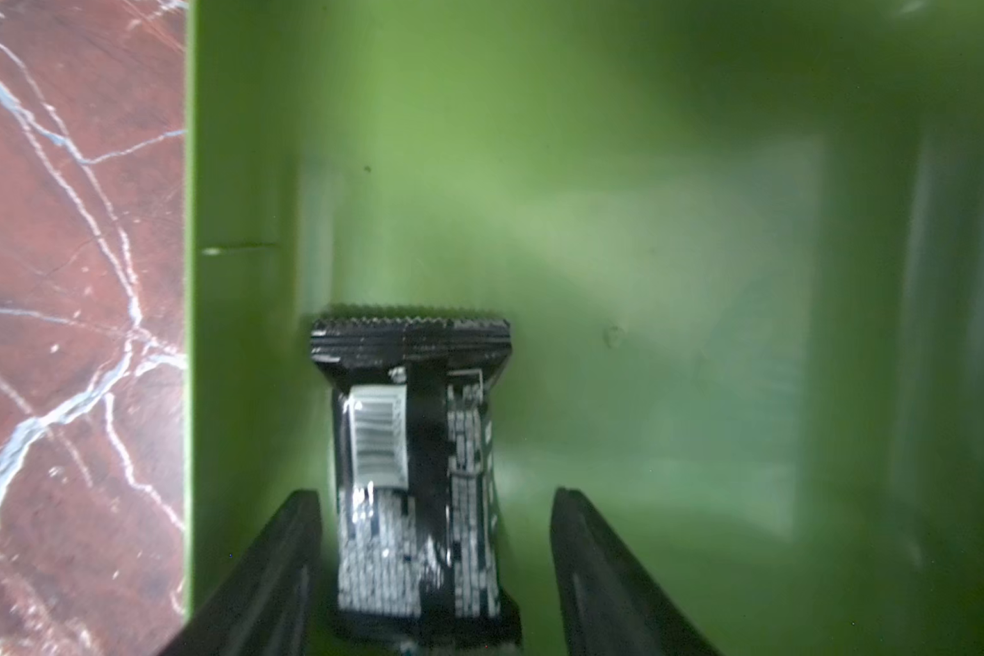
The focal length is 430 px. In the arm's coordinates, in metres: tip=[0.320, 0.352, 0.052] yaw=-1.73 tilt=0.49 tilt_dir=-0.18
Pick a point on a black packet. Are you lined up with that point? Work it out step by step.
Black packet: at (412, 372)
Spot straight below the gripper: (435, 477)
Error right in the image ≈ -0.006 m
Error up in the image ≈ 0.025 m
Image right, in the arm's axes = (cos(yaw), sin(yaw)) = (cos(-1.73), sin(-1.73)) = (-0.159, -0.987)
Image up, in the arm's axes = (-sin(yaw), cos(yaw)) = (0.987, -0.159)
Move = error right · image right + error up · image up = -0.006 · (-0.159, -0.987) + 0.025 · (0.987, -0.159) = (0.026, 0.002) m
New position = tip + move = (0.320, 0.352) + (0.026, 0.002) = (0.346, 0.354) m
Length of the move = √(0.026² + 0.002²) = 0.026 m
Lined up (within 0.02 m)? 0.026 ≥ 0.02, so no
